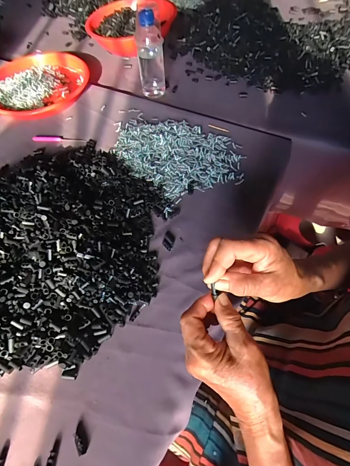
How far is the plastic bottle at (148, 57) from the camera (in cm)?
61.8
